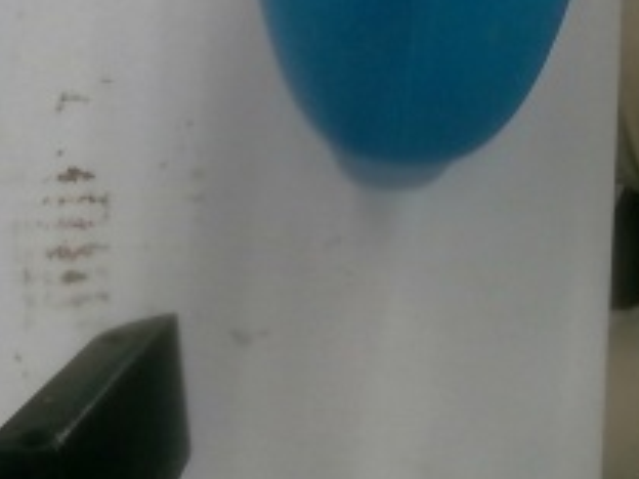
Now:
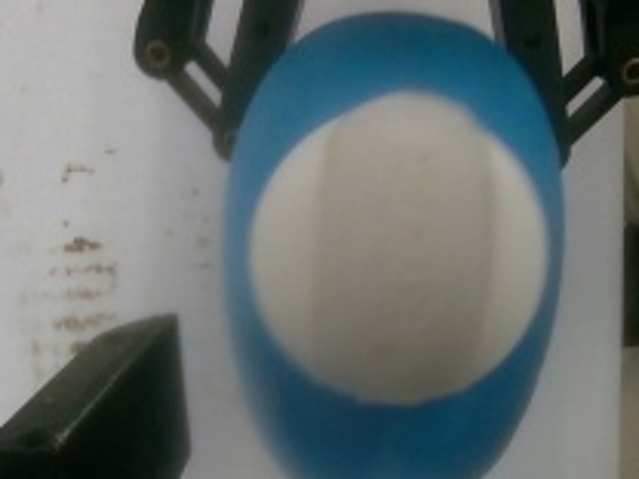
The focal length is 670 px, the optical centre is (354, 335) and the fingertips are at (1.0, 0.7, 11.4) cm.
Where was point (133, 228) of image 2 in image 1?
[127, 159]
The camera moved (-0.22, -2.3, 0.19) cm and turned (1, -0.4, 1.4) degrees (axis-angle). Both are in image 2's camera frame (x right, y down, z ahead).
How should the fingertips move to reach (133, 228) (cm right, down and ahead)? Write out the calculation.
Match in image 1: (127, 159)
Lens distortion: small
Without the rotation = (127, 159) rotated by (-1, 0.4, -1.4) degrees = (129, 177)
Parallax in y = 177 - 228 = -51 px
Pixels from centre = 177 - 335 = -158 px
Depth = (focal length * move down - pixels from centre * move ahead) / parallax = (670 * (-2.3) - (-158) * 0.19) / (-51) = (-1541 - (-30.02)) / (-51) = -1510.98 / (-51) = 29.6 cm
Right of the camera = (x - centre x) * depth / focal length = (133 - 354) * 29.6 / 670 = -9.8 cm
Down from the camera = (y - centre y) * depth / focal length = (228 - 335) * 29.6 / 670 = -4.7 cm
Offset = (right, down, depth) - fingertips = (-9.8, -4.7, 29.6) - (1.0, 0.7, 11.4) = (-10.8, -5.4, 18.2) cm
Between the fingers? no
